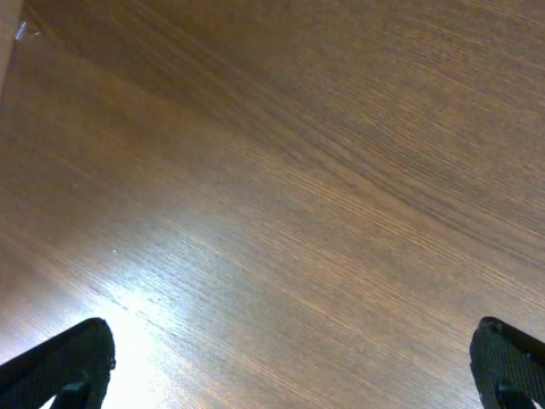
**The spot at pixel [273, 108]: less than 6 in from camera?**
No

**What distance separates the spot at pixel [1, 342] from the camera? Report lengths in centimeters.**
42.4 cm.

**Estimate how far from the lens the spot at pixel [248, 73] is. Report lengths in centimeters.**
Maybe 29.3 cm.

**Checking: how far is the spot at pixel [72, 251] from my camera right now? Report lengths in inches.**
14.8 in.

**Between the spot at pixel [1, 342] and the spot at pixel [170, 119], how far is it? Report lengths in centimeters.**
Around 32.7 cm, point to point.

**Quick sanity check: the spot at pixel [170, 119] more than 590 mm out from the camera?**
No

